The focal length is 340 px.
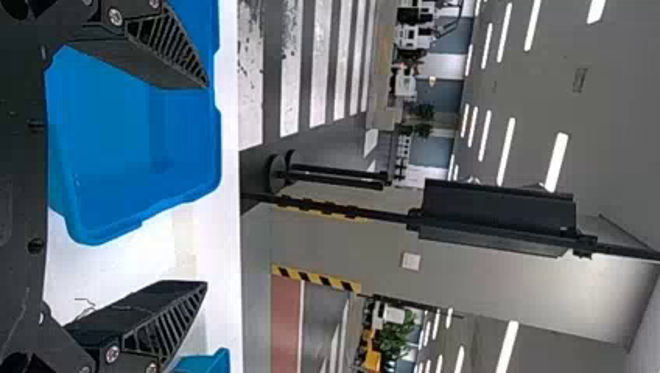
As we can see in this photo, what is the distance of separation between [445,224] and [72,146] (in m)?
1.58

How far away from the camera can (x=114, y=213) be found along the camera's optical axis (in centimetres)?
36.7

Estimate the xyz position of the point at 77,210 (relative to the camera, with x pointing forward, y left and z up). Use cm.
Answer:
(31.1, 23.6, -2.4)

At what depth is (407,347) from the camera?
10.79 meters

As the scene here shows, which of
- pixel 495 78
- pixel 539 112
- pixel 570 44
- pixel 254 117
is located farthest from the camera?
pixel 495 78

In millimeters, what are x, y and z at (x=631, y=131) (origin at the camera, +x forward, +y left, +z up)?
(2673, -2410, 433)

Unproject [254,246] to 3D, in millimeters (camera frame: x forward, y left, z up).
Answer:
(2600, 585, -473)

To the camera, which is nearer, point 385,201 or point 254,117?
point 254,117

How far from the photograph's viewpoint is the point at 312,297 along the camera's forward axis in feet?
14.71

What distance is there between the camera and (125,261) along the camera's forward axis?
1.505 ft

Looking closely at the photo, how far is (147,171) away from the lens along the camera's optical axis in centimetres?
47.0

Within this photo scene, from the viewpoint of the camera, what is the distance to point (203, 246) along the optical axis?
0.63 metres

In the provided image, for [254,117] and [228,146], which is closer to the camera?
[228,146]

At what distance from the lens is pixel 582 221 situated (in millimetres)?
2756

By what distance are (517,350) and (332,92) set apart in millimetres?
3948

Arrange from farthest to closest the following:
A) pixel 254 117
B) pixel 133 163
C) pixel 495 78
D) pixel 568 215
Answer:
pixel 495 78 → pixel 254 117 → pixel 568 215 → pixel 133 163

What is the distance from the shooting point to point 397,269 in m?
2.63

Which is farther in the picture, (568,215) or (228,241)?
(568,215)

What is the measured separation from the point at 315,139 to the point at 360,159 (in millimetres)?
3097

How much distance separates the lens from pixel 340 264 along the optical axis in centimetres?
276.1

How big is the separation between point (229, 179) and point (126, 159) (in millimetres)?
259

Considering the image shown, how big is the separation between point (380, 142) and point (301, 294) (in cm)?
624.4

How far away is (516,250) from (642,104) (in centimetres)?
193.4
